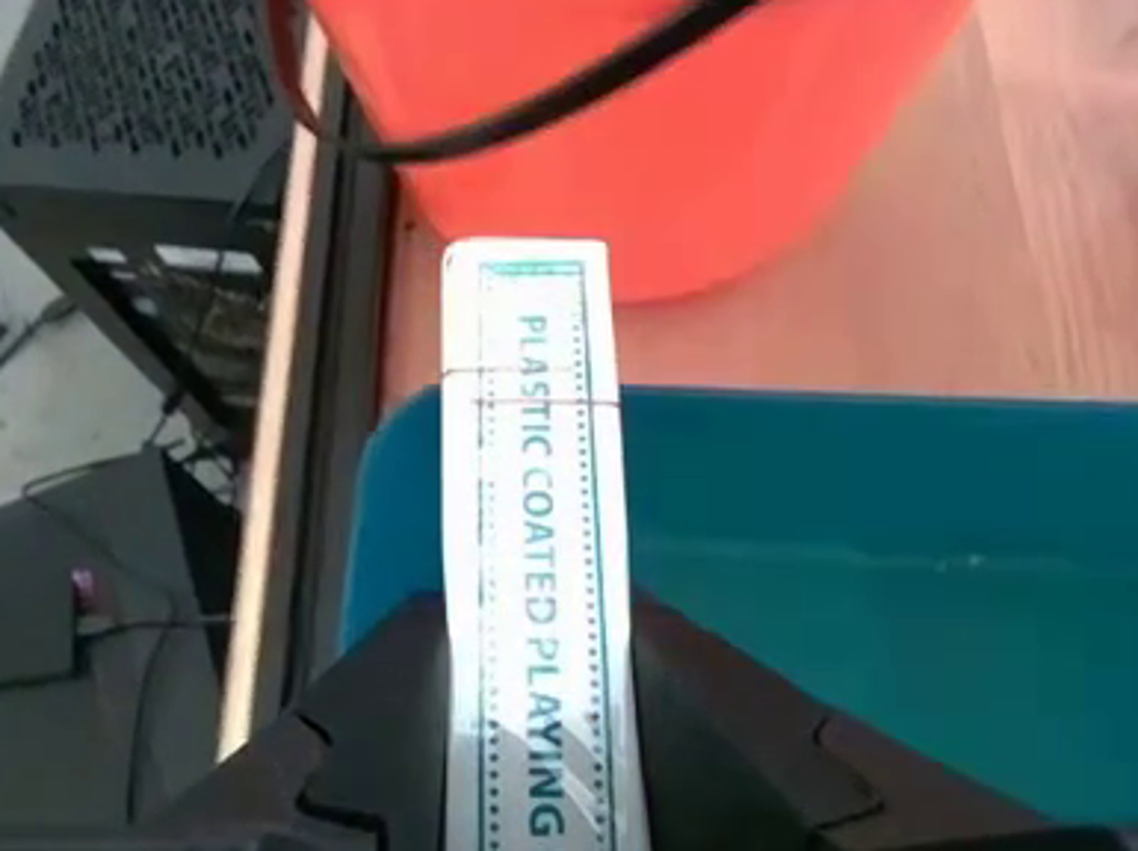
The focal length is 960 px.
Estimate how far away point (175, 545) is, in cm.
62.5
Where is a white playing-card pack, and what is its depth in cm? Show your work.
Location: (527, 506)
Endpoints: (448, 606), (632, 605)
Size in pixels = √((632 − 448)² + (606 − 605)²) = 184 px
Physical size ≈ 1.8 cm
Depth = focal length × physical size / size in pixels = 960 × 1.8 / 184 = 9.4 cm
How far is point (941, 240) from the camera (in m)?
0.234
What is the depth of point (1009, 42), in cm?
25.2
